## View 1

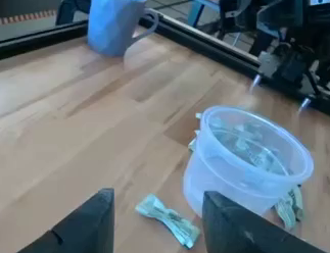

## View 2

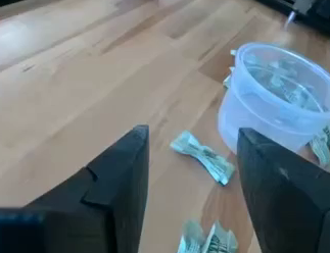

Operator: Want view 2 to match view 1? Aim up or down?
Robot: Up.
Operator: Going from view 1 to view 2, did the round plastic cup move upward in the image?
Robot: Yes.
